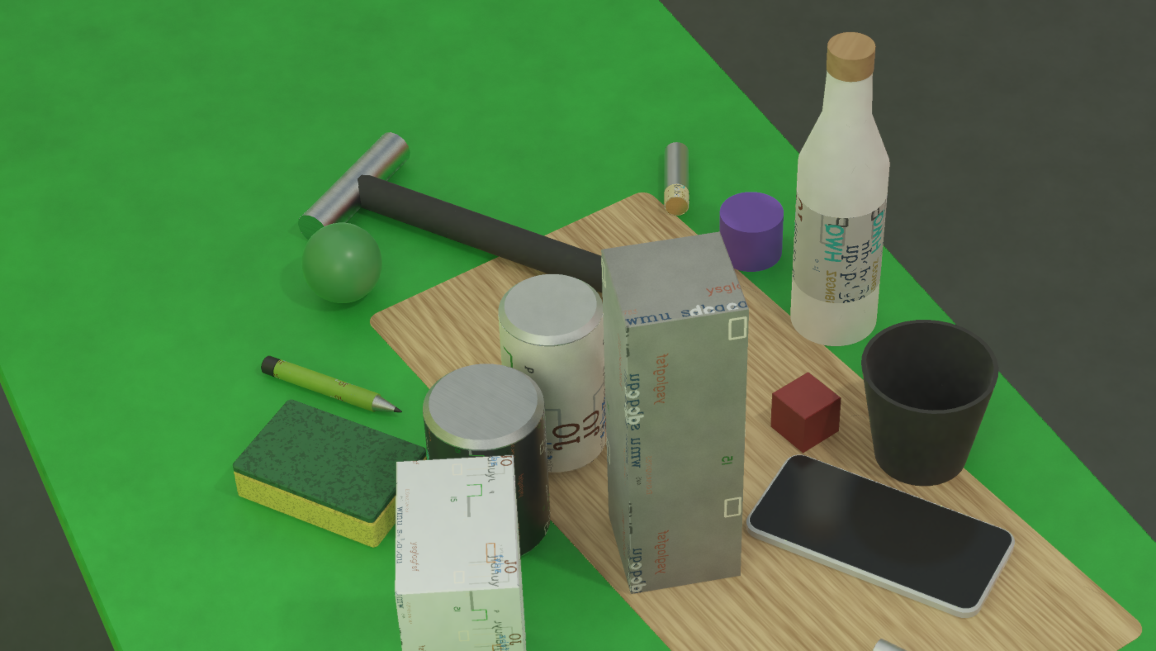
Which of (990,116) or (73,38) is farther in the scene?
(990,116)

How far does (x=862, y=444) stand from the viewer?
1.474 meters

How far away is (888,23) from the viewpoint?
2.982 metres

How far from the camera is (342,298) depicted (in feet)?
5.145

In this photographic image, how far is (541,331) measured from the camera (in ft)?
4.541

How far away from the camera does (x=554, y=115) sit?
5.733ft

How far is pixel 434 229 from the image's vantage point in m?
1.629

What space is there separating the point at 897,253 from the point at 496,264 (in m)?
1.111

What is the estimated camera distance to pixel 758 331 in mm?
1558

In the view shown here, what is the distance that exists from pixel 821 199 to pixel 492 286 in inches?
10.47

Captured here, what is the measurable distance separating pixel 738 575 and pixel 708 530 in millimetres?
50

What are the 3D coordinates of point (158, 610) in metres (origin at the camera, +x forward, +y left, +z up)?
(1.388, 0.260, -0.176)

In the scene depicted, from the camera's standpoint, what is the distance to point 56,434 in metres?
1.504

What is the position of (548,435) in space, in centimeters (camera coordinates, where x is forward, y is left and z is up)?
(143.5, 1.9, -7.1)

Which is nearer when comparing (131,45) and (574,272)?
(574,272)

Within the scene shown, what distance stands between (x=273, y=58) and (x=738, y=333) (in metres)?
0.690

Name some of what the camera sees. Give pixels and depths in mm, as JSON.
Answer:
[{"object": "box", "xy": [675, 409], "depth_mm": 1283}, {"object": "hammer", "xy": [440, 216], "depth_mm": 1624}]

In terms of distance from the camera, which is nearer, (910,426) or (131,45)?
(910,426)
